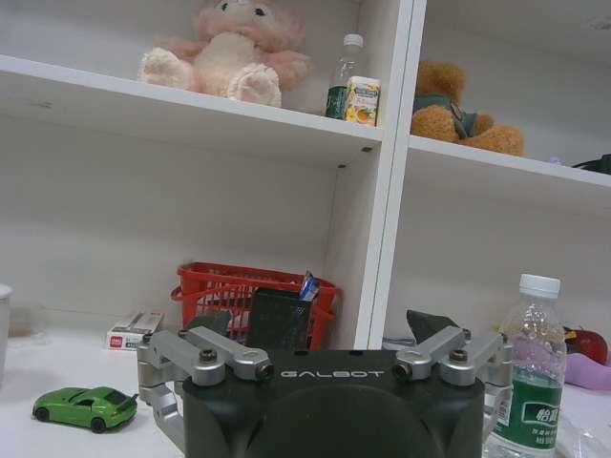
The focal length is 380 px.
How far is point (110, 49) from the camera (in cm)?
67.7
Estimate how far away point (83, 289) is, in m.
0.668
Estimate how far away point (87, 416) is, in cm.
30.6
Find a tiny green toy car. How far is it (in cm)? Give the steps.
Pixel: (87, 407)
Opposite edges: (84, 388), (84, 427)
Apparent size = 427 − 388 = 39 px
Physical size ≈ 3.3 cm
Distance = focal length × physical size ÷ apparent size = 380 × 3.3 ÷ 39 = 32.2 cm
